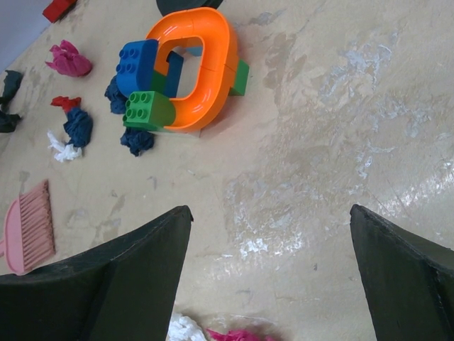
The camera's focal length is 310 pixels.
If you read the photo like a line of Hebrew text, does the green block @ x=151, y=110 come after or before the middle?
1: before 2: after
2
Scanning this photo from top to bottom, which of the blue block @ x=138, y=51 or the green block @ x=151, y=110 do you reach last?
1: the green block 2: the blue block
1
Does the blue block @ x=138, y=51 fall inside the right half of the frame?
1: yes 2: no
2
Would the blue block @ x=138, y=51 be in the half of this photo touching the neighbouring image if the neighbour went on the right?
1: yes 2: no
2
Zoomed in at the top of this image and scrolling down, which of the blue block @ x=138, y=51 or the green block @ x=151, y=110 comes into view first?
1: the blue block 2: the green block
1
